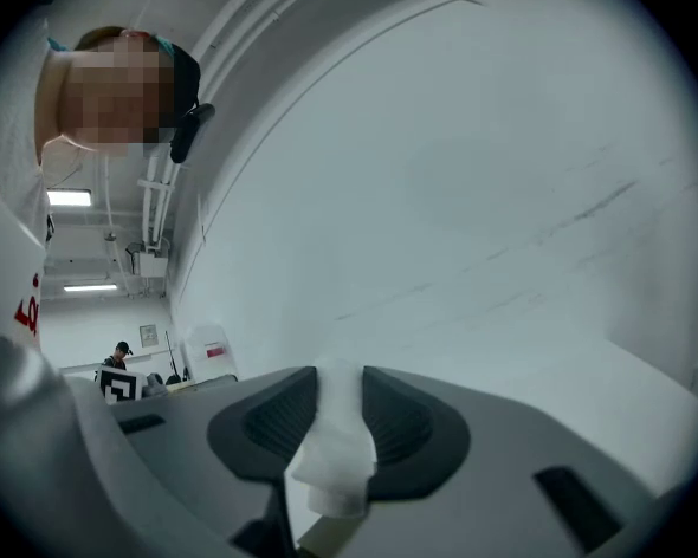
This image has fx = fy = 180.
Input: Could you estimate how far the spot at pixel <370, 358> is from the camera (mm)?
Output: Close to 477 millimeters.
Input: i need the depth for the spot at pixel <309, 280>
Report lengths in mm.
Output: The spot at pixel <309, 280> sits about 575 millimeters away.
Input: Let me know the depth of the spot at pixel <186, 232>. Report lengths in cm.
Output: It's roughly 152.5 centimeters from the lens.
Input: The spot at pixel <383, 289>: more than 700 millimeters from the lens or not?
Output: No
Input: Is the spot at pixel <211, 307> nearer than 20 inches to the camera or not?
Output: No
